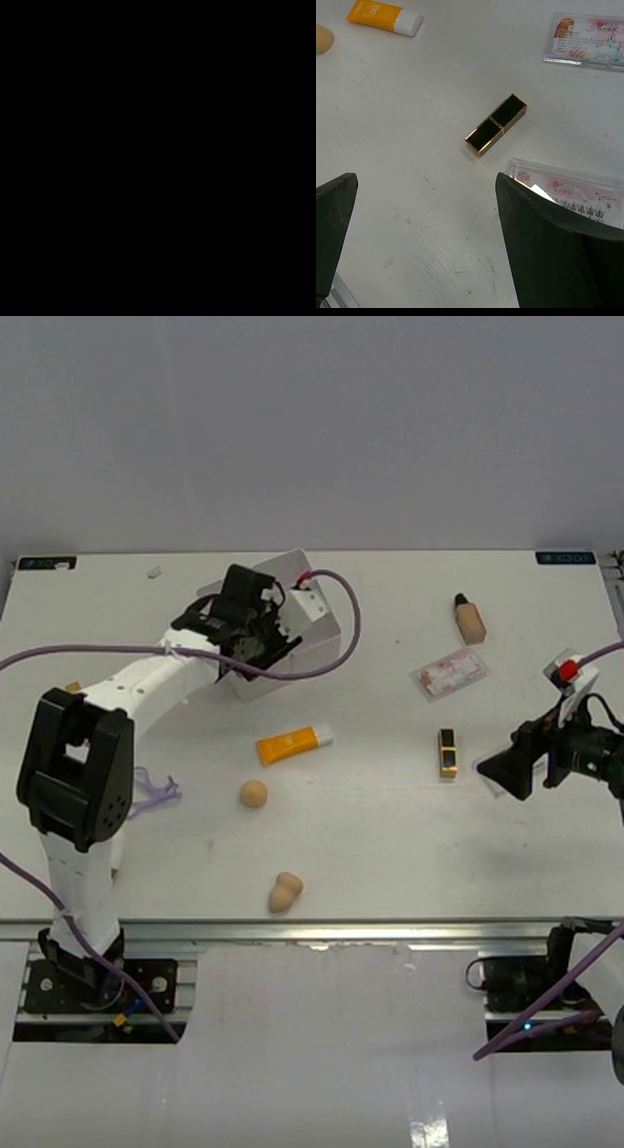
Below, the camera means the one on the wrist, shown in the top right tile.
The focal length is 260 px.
Question: distance from camera to the orange tube at pixel <383, 15>?
A. 64mm B. 364mm C. 115mm D. 204mm
Answer: B.

Question: distance camera the black-gold lipstick at pixel <497, 124>
A. 877mm B. 602mm C. 284mm D. 414mm
Answer: C.

Question: Tell me whether the orange tube at pixel <383, 15> is left or right of the end effector.
A. left B. right
Answer: A.

Question: Does the black-gold lipstick at pixel <497, 124> appear on the right-hand side relative to the gripper?
A. Yes B. No
Answer: A.

